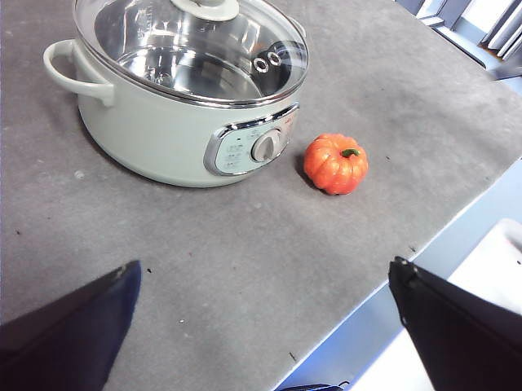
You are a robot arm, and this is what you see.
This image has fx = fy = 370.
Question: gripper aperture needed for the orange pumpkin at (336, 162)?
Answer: Looks like 0.08 meters.

